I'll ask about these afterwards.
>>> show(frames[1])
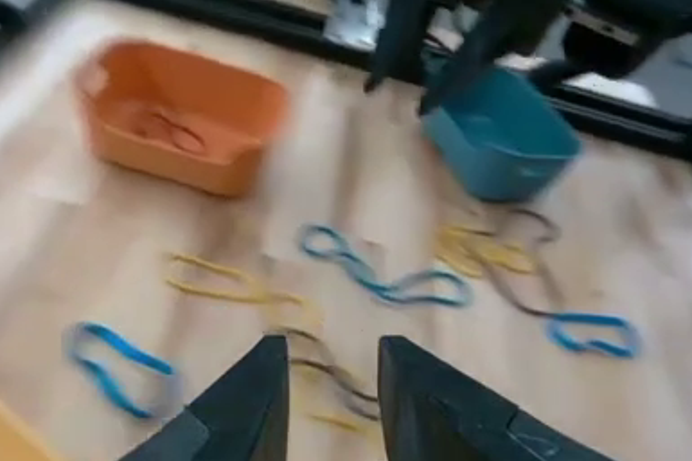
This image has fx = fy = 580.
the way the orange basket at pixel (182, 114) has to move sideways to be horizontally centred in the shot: right.
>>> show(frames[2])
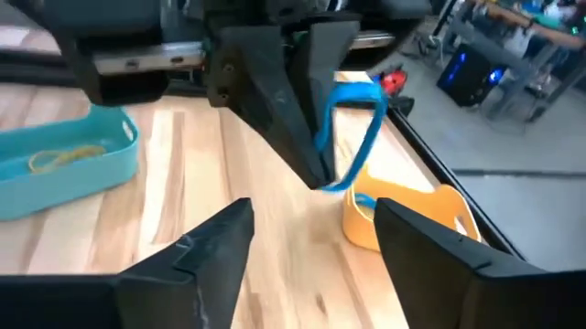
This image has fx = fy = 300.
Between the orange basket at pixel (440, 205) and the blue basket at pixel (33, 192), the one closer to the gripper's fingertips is the blue basket.
